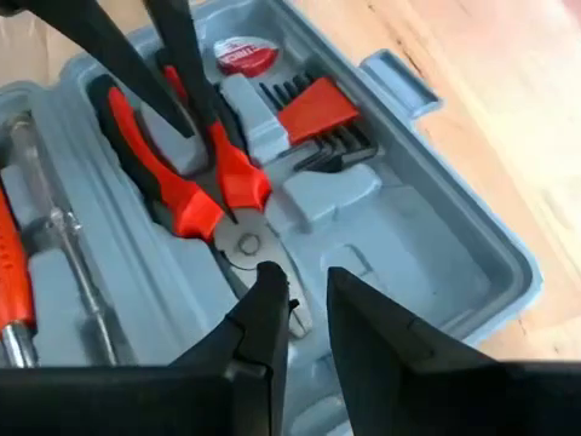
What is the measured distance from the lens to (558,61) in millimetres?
224

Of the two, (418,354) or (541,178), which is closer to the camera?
(418,354)

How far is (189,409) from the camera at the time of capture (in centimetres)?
3.5

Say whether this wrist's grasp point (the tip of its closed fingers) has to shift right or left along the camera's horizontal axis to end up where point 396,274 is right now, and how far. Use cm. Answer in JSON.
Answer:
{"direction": "right", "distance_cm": 3.8}

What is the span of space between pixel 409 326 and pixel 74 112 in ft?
0.58

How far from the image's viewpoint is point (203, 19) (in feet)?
0.69

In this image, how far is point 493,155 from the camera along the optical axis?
0.643 ft

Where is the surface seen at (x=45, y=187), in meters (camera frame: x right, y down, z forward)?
(-0.108, -0.014, 0.167)

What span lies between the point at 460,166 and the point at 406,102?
43mm

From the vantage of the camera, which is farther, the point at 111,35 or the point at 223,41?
the point at 223,41

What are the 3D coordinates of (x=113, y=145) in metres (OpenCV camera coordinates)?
(-0.080, -0.032, 0.172)

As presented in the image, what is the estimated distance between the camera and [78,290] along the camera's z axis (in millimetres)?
148

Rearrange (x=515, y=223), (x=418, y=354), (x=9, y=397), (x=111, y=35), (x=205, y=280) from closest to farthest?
(x=9, y=397), (x=418, y=354), (x=111, y=35), (x=205, y=280), (x=515, y=223)

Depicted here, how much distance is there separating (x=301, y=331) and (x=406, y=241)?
2.35 inches

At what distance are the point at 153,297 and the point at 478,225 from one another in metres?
0.13

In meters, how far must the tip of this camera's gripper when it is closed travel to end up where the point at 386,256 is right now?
0.07

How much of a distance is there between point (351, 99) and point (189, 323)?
12.7 centimetres

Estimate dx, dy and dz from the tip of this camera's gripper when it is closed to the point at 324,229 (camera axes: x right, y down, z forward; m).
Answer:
(0.009, -0.014, 0.059)

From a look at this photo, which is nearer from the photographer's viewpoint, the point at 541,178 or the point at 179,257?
the point at 179,257

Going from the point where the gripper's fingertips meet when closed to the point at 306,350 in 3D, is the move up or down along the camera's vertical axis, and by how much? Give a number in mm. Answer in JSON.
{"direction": "down", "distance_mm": 30}

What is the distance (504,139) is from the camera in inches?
7.88

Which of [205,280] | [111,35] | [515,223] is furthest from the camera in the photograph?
[515,223]

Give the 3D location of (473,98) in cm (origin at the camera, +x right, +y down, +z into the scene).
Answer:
(9.7, -6.3, 21.2)

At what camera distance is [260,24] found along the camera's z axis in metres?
0.21

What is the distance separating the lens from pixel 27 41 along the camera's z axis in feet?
0.75

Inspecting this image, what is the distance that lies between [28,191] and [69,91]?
0.172 ft

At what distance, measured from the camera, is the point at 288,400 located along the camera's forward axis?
5.46 inches
